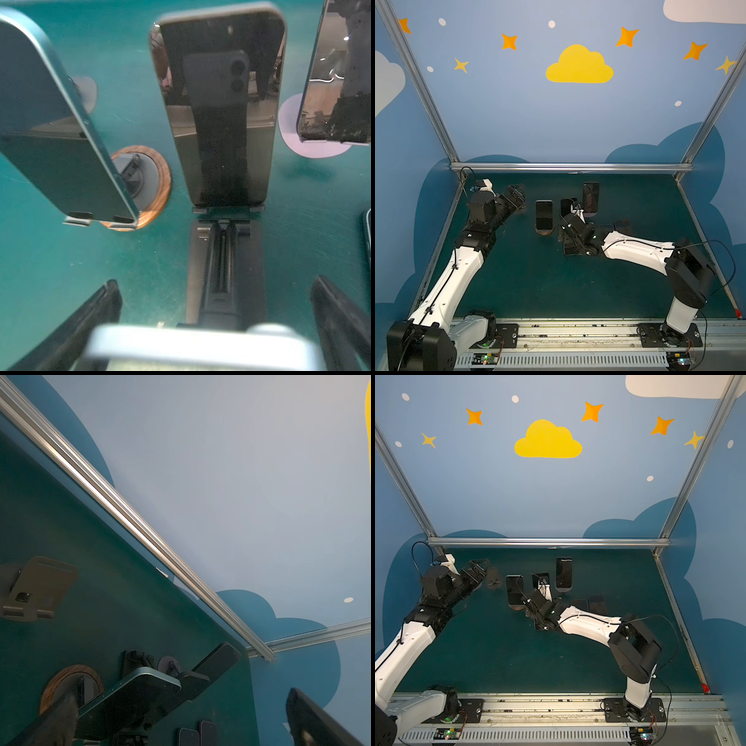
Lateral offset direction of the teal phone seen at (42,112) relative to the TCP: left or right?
Left.
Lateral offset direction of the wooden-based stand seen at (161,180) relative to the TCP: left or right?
Left.
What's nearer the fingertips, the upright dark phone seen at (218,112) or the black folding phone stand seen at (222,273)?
The black folding phone stand.
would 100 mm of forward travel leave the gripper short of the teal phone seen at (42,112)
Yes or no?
No.
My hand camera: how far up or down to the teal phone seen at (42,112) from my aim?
Up by 65 mm.
